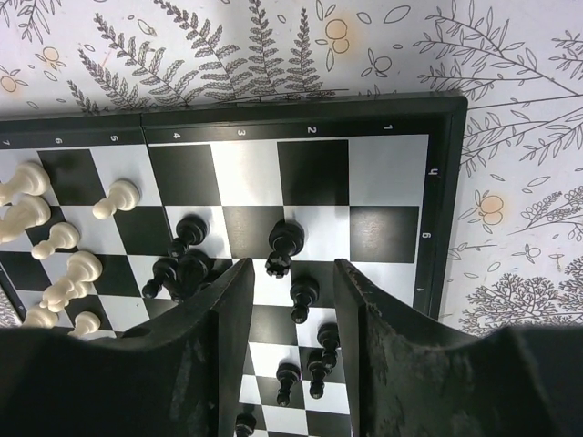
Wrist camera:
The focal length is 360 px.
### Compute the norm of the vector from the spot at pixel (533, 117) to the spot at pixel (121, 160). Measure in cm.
approximately 19.0 cm

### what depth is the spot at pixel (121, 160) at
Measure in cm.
approximately 17.6 cm

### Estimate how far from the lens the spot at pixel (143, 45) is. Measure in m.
approximately 0.164 m

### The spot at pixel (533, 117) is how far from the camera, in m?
approximately 0.151 m

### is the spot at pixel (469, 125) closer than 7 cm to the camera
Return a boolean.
false

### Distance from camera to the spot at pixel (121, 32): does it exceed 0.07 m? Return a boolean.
true

